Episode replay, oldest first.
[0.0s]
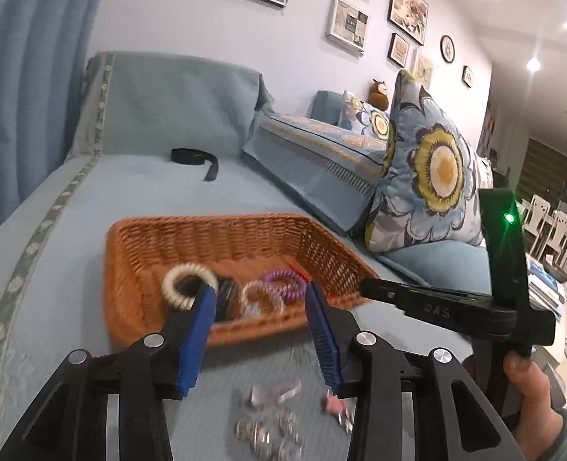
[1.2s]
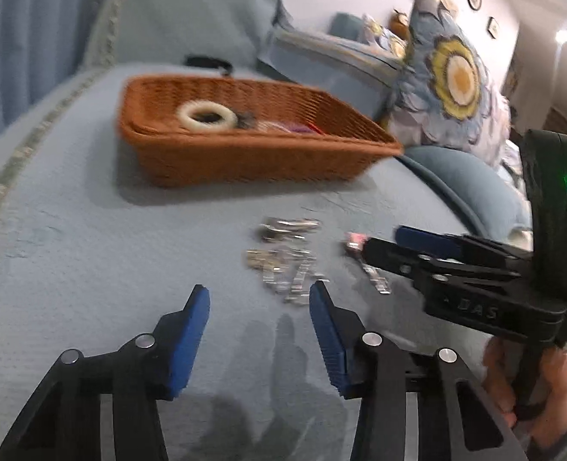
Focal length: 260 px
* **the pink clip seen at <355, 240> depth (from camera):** 0.202m
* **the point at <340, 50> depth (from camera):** 0.631m
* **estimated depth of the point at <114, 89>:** 0.412m
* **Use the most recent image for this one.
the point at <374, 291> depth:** 0.184m
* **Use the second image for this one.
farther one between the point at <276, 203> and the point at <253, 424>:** the point at <276, 203>
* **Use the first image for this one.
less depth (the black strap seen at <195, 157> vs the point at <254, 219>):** the point at <254, 219>
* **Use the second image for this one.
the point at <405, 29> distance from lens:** 1.189m
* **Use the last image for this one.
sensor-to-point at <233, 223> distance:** 0.198m
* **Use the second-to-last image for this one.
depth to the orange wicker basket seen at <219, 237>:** 0.349m
